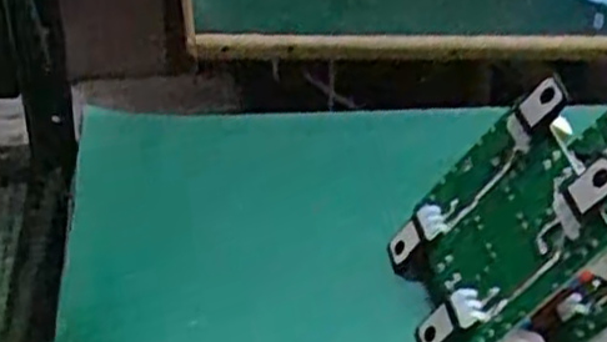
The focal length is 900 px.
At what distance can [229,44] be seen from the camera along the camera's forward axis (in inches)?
21.45

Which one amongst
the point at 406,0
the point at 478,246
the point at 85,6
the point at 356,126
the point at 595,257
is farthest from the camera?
the point at 406,0

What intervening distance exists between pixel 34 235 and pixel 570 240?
2.109 feet

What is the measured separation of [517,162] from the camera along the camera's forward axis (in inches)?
13.93

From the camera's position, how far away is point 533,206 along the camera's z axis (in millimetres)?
337

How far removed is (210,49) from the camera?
544mm

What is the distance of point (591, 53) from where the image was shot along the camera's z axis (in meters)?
0.592

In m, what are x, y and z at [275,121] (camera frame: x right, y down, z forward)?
(-0.014, -0.025, 0.457)

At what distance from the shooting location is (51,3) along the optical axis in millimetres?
730

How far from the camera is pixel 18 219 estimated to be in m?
0.879

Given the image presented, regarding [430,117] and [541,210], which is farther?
[430,117]

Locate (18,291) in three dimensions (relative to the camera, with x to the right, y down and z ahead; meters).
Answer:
(-0.261, 0.110, 0.811)

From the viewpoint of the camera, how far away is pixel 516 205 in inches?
13.62

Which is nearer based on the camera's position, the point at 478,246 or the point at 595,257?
the point at 595,257

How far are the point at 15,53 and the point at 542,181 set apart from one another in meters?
0.617

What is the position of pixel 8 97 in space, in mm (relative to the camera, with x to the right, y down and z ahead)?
(-306, -76, 922)

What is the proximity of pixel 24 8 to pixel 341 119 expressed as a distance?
376mm

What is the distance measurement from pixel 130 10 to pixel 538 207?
1.860 ft

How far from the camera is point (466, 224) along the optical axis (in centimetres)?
36.6

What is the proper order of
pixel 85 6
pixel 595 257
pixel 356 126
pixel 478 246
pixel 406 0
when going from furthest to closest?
pixel 406 0
pixel 85 6
pixel 356 126
pixel 478 246
pixel 595 257

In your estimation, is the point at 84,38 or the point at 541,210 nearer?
the point at 541,210

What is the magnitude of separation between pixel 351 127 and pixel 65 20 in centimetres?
40.3

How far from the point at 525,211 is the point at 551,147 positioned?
0.025 m
